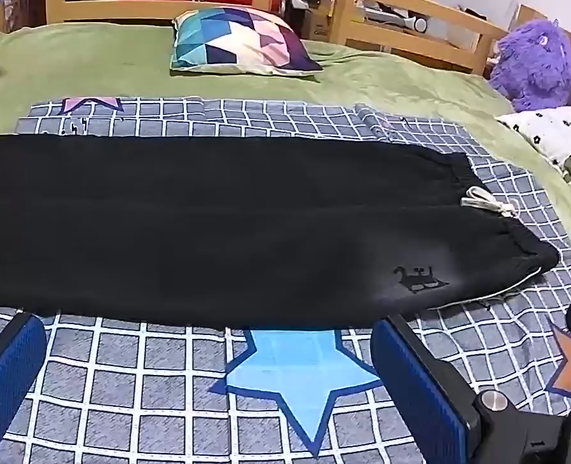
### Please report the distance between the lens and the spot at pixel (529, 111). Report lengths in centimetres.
Roughly 108.2 centimetres.

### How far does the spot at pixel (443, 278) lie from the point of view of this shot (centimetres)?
Depth: 46.9 centimetres.

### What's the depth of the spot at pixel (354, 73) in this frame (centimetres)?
The depth is 105.2 centimetres.

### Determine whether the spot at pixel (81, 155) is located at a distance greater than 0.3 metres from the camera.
Yes.

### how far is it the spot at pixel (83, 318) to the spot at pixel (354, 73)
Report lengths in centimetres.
Best guess: 98.2 centimetres.

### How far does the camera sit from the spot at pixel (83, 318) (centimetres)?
I'd say 33.0 centimetres.

